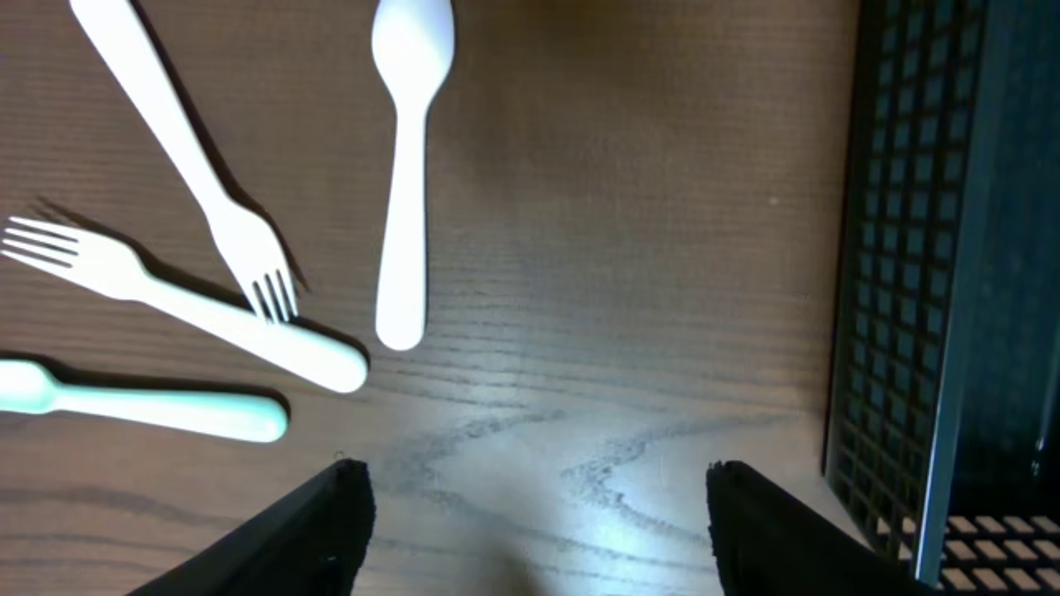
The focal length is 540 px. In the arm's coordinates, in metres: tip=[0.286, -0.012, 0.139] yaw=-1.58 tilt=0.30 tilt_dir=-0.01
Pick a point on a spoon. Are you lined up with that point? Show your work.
Spoon: at (222, 414)
Going straight down, the gripper lands at: (531, 319)
Error right in the picture ≈ -0.144 m
Error up in the picture ≈ -0.046 m
Picture right, in the arm's axes = (cos(yaw), sin(yaw)) = (cos(-1.58), sin(-1.58)) = (-0.009, -1.000)
Picture up, in the arm's axes = (-sin(yaw), cos(yaw)) = (1.000, -0.009)
Move = error right × picture right + error up × picture up = -0.144 × (-0.009, -1.000) + (-0.046) × (1.000, -0.009) = (-0.045, 0.144) m
Target = tip + move = (0.286, -0.012) + (-0.045, 0.144) = (0.241, 0.132) m
Length of the move = √((-0.045)² + 0.144²) = 0.151 m
Lined up (within 0.02 m)? 0.151 ≥ 0.02, so no
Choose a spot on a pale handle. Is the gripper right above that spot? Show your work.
Pale handle: at (403, 265)
Going straight down, the gripper lands at: (531, 319)
Error right in the picture ≈ -0.057 m
Error up in the picture ≈ 0.024 m
Picture right, in the arm's axes = (cos(yaw), sin(yaw)) = (cos(-1.58), sin(-1.58)) = (-0.009, -1.000)
Picture up, in the arm's axes = (-sin(yaw), cos(yaw)) = (1.000, -0.009)
Move = error right × picture right + error up × picture up = -0.057 × (-0.009, -1.000) + 0.024 × (1.000, -0.009) = (0.025, 0.057) m
Target = tip + move = (0.286, -0.012) + (0.025, 0.057) = (0.311, 0.045) m
Length of the move = √(0.025² + 0.057²) = 0.062 m
Lined up (within 0.02 m)? 0.062 ≥ 0.02, so no
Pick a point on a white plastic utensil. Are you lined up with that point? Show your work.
White plastic utensil: at (414, 47)
Going straight down, the gripper lands at: (531, 319)
Error right in the picture ≈ -0.049 m
Error up in the picture ≈ 0.115 m
Picture right, in the arm's axes = (cos(yaw), sin(yaw)) = (cos(-1.58), sin(-1.58)) = (-0.009, -1.000)
Picture up, in the arm's axes = (-sin(yaw), cos(yaw)) = (1.000, -0.009)
Move = error right × picture right + error up × picture up = -0.049 × (-0.009, -1.000) + 0.115 × (1.000, -0.009) = (0.115, 0.048) m
Target = tip + move = (0.286, -0.012) + (0.115, 0.048) = (0.401, 0.036) m
Length of the move = √(0.115² + 0.048²) = 0.125 m
Lined up (within 0.02 m)? 0.125 ≥ 0.02, so no
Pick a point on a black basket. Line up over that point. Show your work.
Black basket: at (944, 416)
Going straight down, the gripper lands at: (531, 319)
Error right in the picture ≈ 0.127 m
Error up in the picture ≈ -0.011 m
Picture right, in the arm's axes = (cos(yaw), sin(yaw)) = (cos(-1.58), sin(-1.58)) = (-0.009, -1.000)
Picture up, in the arm's axes = (-sin(yaw), cos(yaw)) = (1.000, -0.009)
Move = error right × picture right + error up × picture up = 0.127 × (-0.009, -1.000) + (-0.011) × (1.000, -0.009) = (-0.012, -0.127) m
Target = tip + move = (0.286, -0.012) + (-0.012, -0.127) = (0.274, -0.139) m
Length of the move = √((-0.012)² + (-0.127)²) = 0.128 m
Lined up to begin with (within 0.02 m)? 0.128 ≥ 0.02, so no
